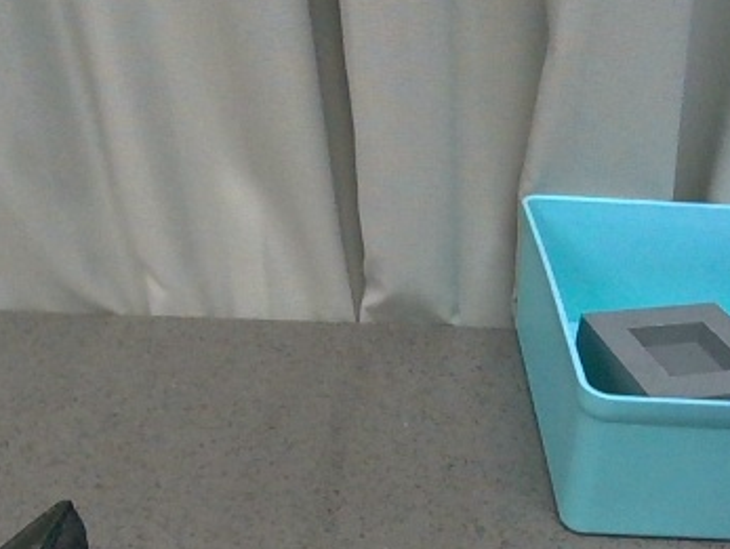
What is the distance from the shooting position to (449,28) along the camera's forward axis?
54.8 cm

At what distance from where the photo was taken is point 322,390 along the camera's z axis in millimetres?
573

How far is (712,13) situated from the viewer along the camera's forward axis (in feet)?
1.859

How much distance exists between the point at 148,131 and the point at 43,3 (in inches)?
3.99

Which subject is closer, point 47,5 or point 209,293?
point 47,5

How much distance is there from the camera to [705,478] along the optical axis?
42.6cm

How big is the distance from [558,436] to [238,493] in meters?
0.186

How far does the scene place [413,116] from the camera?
559 mm

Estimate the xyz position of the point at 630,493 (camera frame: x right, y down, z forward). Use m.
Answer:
(0.140, 0.115, 0.434)

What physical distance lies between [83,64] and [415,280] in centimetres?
27.2

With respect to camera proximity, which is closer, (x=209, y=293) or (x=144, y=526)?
(x=144, y=526)

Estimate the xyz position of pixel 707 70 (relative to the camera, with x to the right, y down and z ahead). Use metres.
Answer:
(0.230, -0.136, 0.585)

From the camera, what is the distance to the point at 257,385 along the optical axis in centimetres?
57.3

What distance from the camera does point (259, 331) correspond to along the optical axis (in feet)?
2.093

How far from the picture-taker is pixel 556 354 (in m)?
0.476

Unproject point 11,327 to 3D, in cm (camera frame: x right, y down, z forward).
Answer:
(-26.8, 4.0, 63.0)

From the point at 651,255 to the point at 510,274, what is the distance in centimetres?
10.3

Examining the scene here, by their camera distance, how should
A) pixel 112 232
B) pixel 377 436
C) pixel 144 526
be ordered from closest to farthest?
pixel 144 526
pixel 377 436
pixel 112 232

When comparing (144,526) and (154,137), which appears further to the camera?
(154,137)

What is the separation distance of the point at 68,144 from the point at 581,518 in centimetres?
42.6

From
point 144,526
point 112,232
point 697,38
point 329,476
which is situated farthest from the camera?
point 112,232

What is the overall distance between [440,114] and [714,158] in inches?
8.14

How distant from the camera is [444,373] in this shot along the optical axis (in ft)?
1.957
